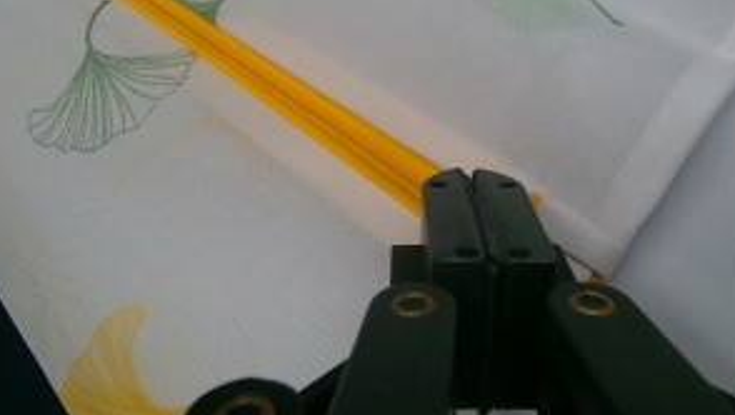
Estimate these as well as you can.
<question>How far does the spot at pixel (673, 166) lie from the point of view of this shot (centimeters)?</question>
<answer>I'd say 11.8 centimeters.</answer>
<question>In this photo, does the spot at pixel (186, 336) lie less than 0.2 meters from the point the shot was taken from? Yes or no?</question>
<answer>Yes.</answer>
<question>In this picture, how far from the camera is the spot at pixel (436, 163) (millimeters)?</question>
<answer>The camera is 128 millimeters from the spot at pixel (436, 163).</answer>
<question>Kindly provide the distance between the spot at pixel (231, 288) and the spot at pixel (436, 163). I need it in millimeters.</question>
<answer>Straight line: 56 millimeters.</answer>
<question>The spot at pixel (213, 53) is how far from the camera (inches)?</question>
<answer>The depth is 7.0 inches.</answer>
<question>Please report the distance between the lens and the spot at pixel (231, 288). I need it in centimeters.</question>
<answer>Its depth is about 13.1 centimeters.</answer>
